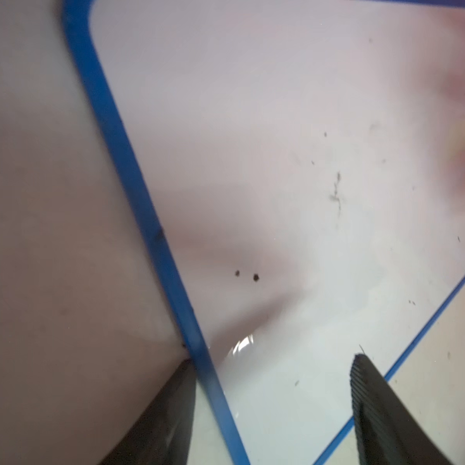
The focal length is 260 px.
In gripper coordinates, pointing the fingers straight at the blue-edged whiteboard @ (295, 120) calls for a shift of 1.4 cm right and 7.6 cm up.
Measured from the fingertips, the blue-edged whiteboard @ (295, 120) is 9.7 cm away.
